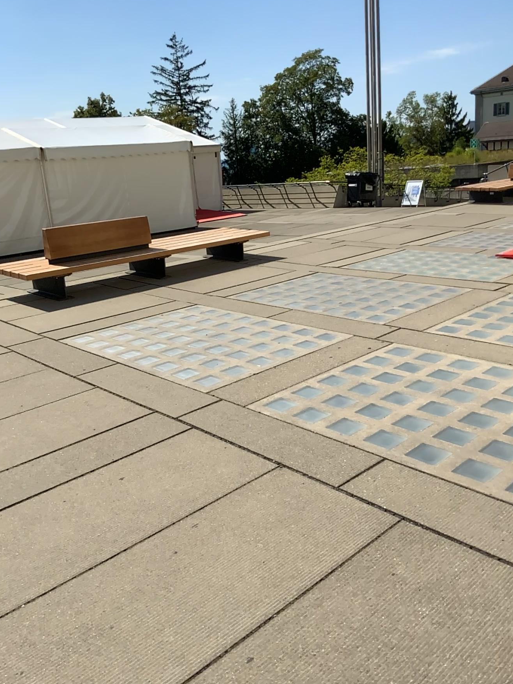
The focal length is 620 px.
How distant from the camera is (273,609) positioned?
2.20 metres

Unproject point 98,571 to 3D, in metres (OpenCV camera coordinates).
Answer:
(-0.63, 0.92, 2.49)

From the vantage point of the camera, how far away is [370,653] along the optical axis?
1.98 m

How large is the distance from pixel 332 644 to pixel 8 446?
7.82ft

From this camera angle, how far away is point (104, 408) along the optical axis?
415 centimetres

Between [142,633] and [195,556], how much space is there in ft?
1.43

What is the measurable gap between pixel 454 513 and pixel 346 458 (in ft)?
2.24

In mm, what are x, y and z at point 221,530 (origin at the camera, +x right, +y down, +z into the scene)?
(-153, 820, 2694)

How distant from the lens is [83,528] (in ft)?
9.16

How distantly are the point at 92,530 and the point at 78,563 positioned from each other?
8.9 inches

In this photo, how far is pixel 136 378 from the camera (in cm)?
461

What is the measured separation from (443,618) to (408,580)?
0.72 feet

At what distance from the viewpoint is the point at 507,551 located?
2.40 metres

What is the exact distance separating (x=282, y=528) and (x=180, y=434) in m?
1.16

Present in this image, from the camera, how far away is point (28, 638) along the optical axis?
2151mm

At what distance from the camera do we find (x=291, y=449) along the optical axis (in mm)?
3351

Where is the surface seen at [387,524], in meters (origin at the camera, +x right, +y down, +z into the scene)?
(0.56, 0.78, 2.64)

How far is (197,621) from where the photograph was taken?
2.17 metres
